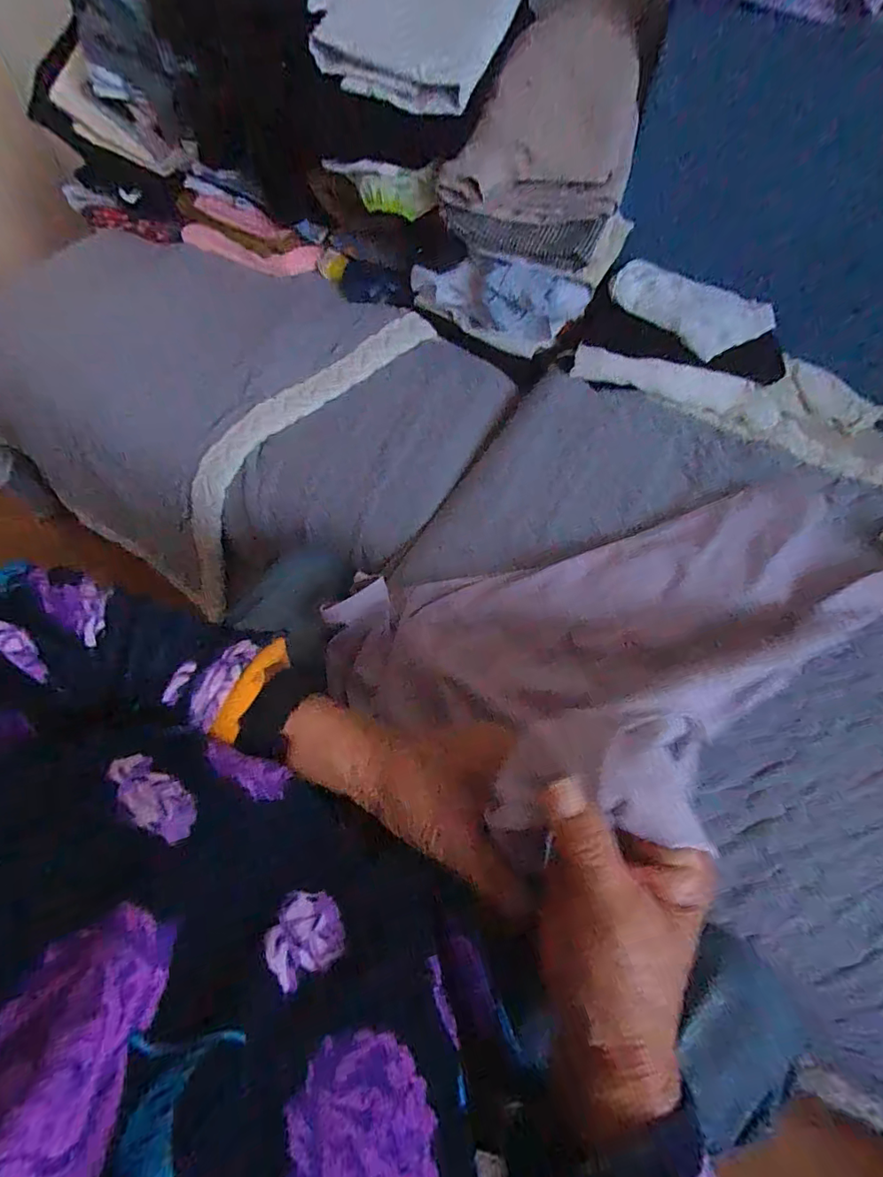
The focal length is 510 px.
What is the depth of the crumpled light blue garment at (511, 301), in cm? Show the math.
Edge pixels: (414, 266), (566, 326)
True size ≈ 22.0 cm
Size in pixels = √((566 − 414)² + (326 − 266)²) = 163 px
Depth = focal length × true size / size in pixels = 510 × 22.0 / 163 = 68.8 cm
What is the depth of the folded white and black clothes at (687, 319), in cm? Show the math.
Edge pixels: (611, 300), (779, 359)
True size ≈ 22.4 cm
Size in pixels = √((779 − 611)² + (359 − 300)²) = 178 px
Depth = focal length × true size / size in pixels = 510 × 22.4 / 178 = 64.2 cm
